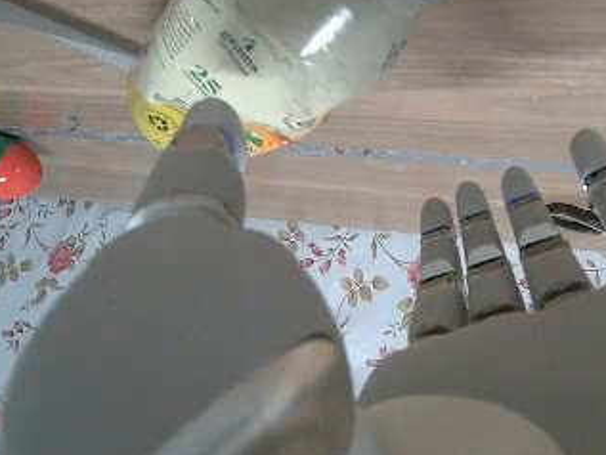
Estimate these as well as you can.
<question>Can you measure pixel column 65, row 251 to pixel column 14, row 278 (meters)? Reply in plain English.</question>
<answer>approx 0.094 m</answer>
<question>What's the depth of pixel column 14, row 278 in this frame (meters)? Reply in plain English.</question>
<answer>It's roughly 0.821 m from the lens.</answer>
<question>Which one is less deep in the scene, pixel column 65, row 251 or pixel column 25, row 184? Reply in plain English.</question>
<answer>Pixel column 25, row 184 is in front.</answer>
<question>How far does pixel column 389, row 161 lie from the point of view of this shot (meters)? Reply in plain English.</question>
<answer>Roughly 0.356 m from the viewpoint.</answer>
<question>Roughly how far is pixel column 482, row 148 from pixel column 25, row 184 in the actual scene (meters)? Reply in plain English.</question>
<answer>Looks like 0.446 m.</answer>
